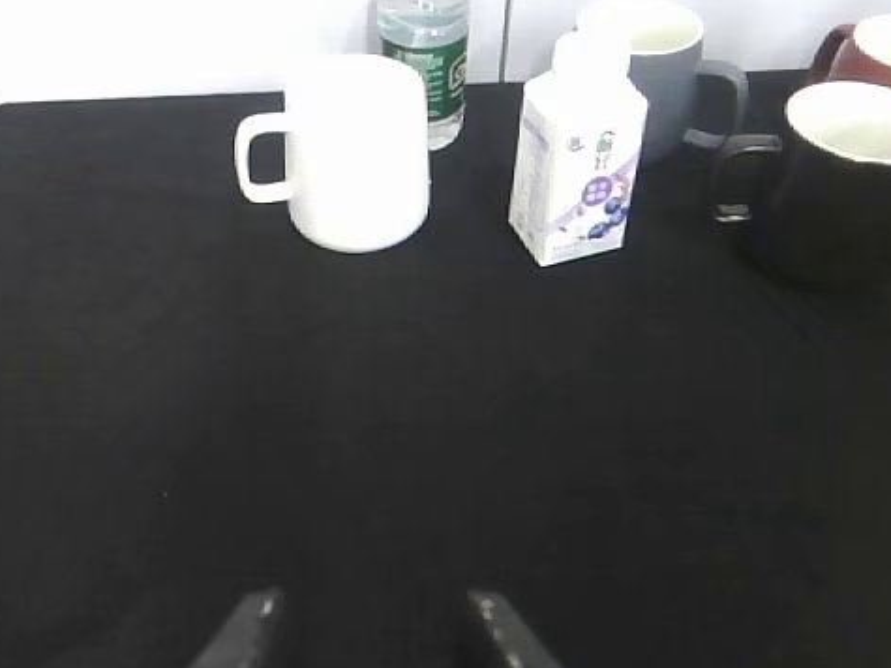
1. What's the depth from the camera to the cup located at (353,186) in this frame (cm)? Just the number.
50.9
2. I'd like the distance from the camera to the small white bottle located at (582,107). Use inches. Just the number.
18.3
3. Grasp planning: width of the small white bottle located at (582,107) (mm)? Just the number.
63
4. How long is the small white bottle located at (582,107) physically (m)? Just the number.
0.118
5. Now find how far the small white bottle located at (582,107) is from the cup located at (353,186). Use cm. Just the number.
12.6
